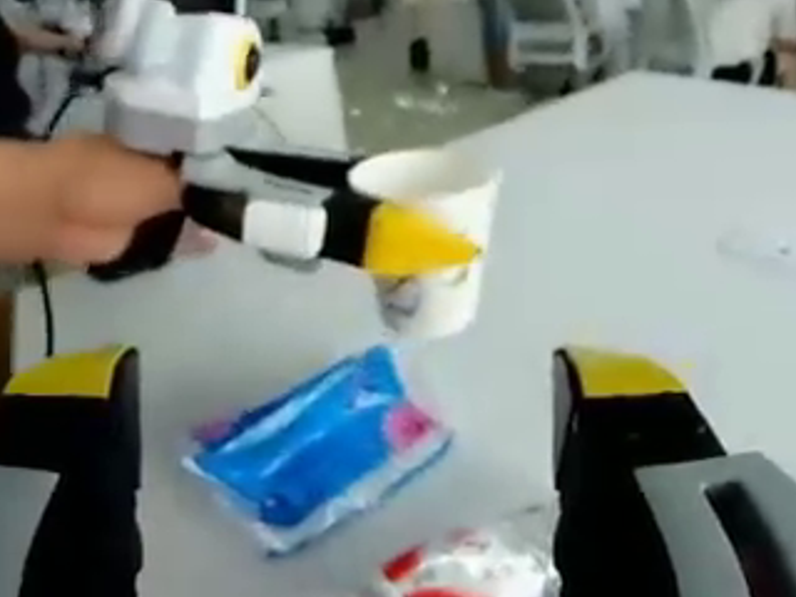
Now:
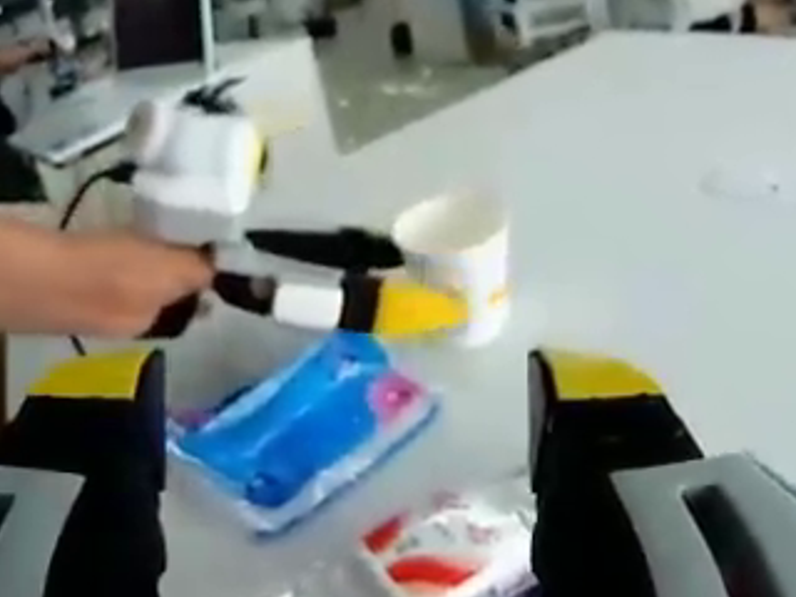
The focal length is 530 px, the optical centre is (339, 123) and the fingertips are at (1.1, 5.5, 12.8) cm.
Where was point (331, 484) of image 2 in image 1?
[343, 508]
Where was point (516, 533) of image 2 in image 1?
[527, 570]
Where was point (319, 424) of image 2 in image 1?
[333, 448]
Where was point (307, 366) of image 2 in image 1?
[326, 394]
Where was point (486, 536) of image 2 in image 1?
[499, 571]
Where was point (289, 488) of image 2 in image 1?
[301, 510]
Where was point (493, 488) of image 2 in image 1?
[508, 525]
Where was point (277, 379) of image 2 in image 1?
[296, 404]
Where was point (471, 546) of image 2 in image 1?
[484, 580]
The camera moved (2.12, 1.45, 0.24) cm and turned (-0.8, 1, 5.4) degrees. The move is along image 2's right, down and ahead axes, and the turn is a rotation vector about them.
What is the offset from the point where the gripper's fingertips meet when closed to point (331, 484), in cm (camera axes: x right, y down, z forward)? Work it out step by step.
In image 1: (343, 508)
Lens distortion: too large to triangulate
Depth ≈ 22.4 cm
Right of the camera ≈ -0.4 cm
Down from the camera ≈ 18.4 cm
Offset = (right, down, depth) − fingertips = (-0.4, 18.4, 22.4) − (1.1, 5.5, 12.8) = (-1.5, 12.9, 9.6) cm
Is that point where the fingertips would close? no
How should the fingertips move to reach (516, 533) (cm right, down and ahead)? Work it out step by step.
In image 1: (527, 570)
Lens distortion: too large to triangulate
Depth ≈ 13.6 cm
Right of the camera ≈ 6.2 cm
Down from the camera ≈ 14.4 cm
Offset = (right, down, depth) − fingertips = (6.2, 14.4, 13.6) − (1.1, 5.5, 12.8) = (5.1, 8.9, 0.8) cm
Is that point where the fingertips would close? no
